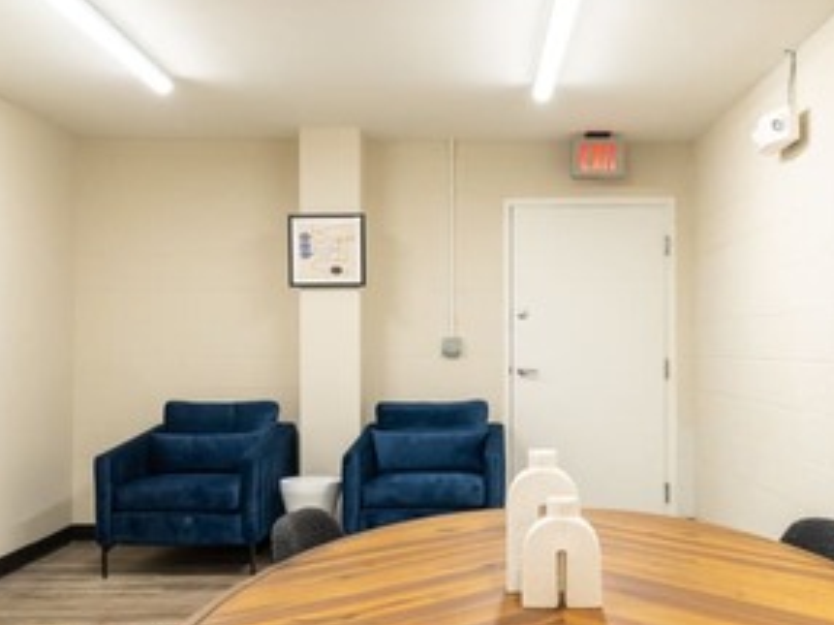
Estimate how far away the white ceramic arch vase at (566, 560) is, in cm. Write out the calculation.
Edges: (561, 496), (561, 608)
True size ≈ 19.5 cm
Size in the image = 608 − 496 = 112 px
Focal length ≈ 830 px
Depth = focal length × true size ÷ size in the image = 830 × 19.5 ÷ 112 = 144.5 cm
